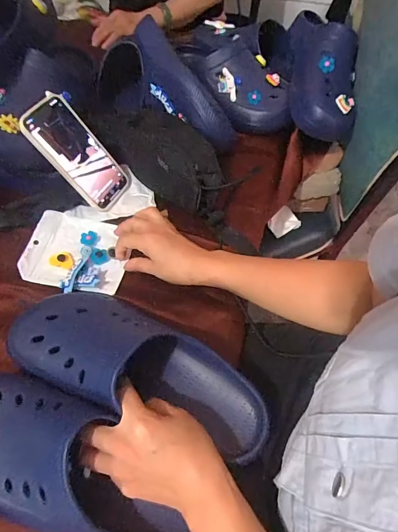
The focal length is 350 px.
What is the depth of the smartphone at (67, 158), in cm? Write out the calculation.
Edges: (33, 105), (120, 197)
True size across the line of sight ≈ 18.9 cm
Apparent size = √((120 - 33)² + (197 - 105)²) = 127 px
Depth = focal length · true size / apparent size = 350 · 18.9 / 127 = 52.1 cm
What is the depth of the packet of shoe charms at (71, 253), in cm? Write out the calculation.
Edges: (23, 250), (124, 273)
True size across the line of sight ≈ 14.9 cm
Apparent size = √((124 - 23)² + (273 - 250)²) = 104 px
Depth = focal length · true size / apparent size = 350 · 14.9 / 104 = 50.1 cm
